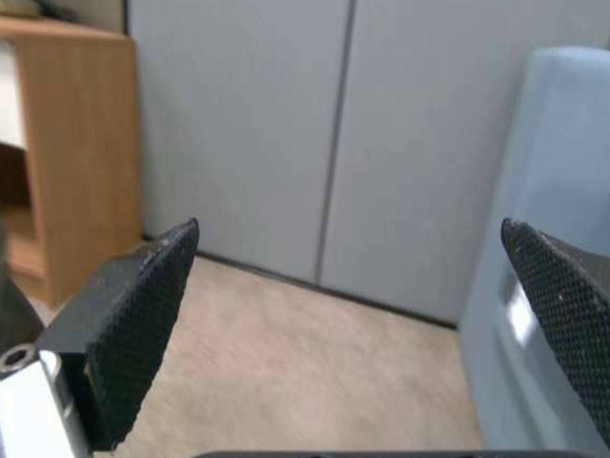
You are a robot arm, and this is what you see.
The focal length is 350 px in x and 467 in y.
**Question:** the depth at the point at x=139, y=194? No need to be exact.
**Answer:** 102 cm.

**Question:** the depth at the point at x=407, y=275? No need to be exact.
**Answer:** 86 cm.

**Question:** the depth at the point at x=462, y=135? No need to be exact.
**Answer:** 73 cm.

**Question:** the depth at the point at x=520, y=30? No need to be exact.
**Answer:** 64 cm.

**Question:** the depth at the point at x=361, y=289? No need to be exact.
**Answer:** 92 cm.

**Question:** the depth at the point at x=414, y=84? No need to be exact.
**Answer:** 72 cm.

